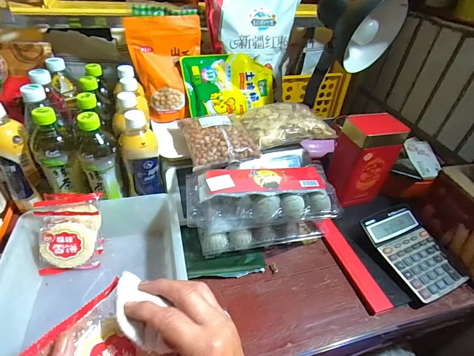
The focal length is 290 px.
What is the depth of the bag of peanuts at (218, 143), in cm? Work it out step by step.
Opposite edges: (187, 147), (248, 132)
Actual size ≈ 12.3 cm
Size in pixels = √((248 − 187)² + (147 − 132)²) = 63 px
Depth = focal length × actual size ÷ size in pixels = 290 × 12.3 ÷ 63 = 56.6 cm
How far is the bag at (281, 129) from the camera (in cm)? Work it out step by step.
Opposite edges: (238, 118), (336, 137)
Actual size ≈ 22.3 cm
Size in pixels = √((336 − 238)² + (137 − 118)²) = 100 px
Depth = focal length × actual size ÷ size in pixels = 290 × 22.3 ÷ 100 = 64.7 cm
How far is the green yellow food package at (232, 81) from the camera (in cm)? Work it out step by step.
Opposite edges: (184, 86), (273, 82)
Actual size ≈ 20.5 cm
Size in pixels = √((273 − 184)² + (86 − 82)²) = 89 px
Depth = focal length × actual size ÷ size in pixels = 290 × 20.5 ÷ 89 = 66.8 cm
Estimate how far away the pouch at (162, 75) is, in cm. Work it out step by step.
Opposite edges: (162, 16), (162, 123)
Actual size ≈ 23.6 cm
Size in pixels = 123 − 16 = 107 px
Depth = focal length × actual size ÷ size in pixels = 290 × 23.6 ÷ 107 = 64.0 cm
